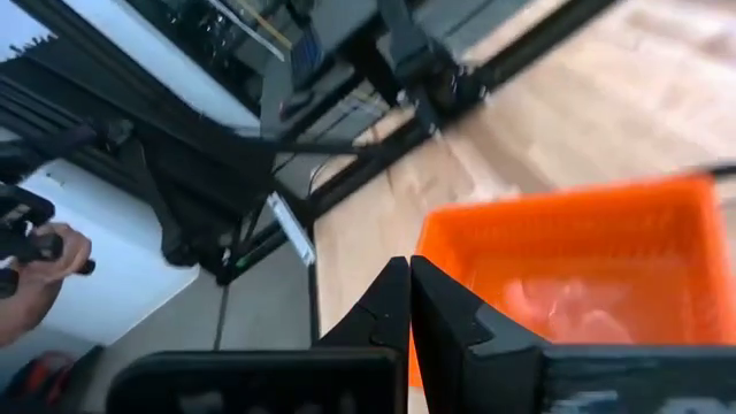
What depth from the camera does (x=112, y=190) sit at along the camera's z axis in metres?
2.738

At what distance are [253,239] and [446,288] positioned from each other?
841 millimetres

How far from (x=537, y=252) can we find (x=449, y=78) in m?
0.482

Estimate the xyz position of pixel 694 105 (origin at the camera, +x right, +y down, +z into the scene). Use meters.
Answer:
(0.364, -0.117, 0.423)

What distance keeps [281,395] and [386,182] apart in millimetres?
675

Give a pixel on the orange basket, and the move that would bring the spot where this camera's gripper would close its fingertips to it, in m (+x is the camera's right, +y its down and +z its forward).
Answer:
[575,286], offset (0.121, 0.033, 0.135)

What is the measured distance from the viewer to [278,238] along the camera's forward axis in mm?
834

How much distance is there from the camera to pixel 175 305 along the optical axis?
3022 millimetres

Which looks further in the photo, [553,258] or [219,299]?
[219,299]

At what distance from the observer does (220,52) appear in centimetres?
394.1

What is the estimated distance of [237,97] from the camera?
346.8 centimetres

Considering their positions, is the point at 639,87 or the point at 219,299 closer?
the point at 639,87

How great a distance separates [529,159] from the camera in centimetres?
52.6

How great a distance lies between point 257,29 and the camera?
3929mm

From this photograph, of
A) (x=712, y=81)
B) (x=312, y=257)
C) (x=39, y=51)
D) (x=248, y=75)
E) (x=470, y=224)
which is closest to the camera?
(x=470, y=224)

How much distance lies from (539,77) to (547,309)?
19.33 inches

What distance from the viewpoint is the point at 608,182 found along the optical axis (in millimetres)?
432

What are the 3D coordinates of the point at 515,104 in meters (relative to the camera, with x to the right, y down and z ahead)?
(0.231, -0.171, 0.613)
